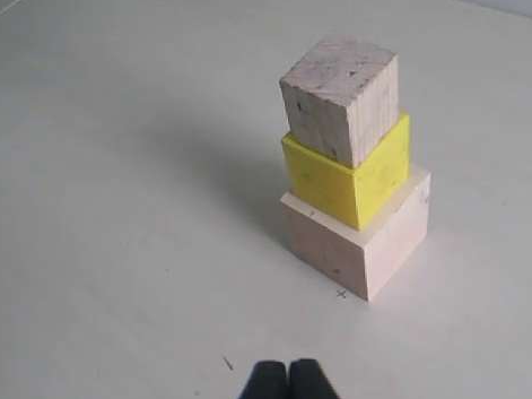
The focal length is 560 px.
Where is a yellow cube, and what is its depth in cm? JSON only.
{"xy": [351, 194], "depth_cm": 36.1}
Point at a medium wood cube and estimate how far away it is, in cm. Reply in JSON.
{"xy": [341, 88], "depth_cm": 31.1}
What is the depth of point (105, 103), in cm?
64.9
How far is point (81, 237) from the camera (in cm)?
54.3
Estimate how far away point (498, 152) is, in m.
0.518
